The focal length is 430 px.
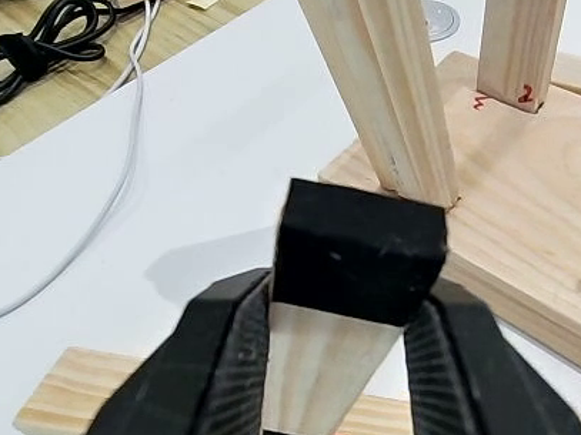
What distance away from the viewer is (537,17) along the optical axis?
0.20 m

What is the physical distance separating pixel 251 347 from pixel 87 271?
167mm

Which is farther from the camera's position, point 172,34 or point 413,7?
point 172,34

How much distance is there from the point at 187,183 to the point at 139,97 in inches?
3.35

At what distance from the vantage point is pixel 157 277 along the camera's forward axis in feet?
0.71

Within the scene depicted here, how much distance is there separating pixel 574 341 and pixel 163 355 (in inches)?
6.58

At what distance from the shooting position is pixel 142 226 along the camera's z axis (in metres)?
0.24

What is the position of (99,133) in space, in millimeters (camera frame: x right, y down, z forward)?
(-113, -49, 283)

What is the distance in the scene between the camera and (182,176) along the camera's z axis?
0.25 metres

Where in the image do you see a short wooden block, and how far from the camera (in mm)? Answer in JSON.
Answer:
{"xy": [333, 344], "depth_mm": 95}

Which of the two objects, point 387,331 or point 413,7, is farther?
point 413,7

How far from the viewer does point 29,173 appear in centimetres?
26.8

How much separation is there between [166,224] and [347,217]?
0.17 m

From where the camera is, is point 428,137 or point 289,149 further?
point 289,149

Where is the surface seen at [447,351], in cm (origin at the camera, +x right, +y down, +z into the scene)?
(2.5, 2.2, 6.6)

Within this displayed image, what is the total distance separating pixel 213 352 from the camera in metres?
0.07

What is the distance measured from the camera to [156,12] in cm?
38.3

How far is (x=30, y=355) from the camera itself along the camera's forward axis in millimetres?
199
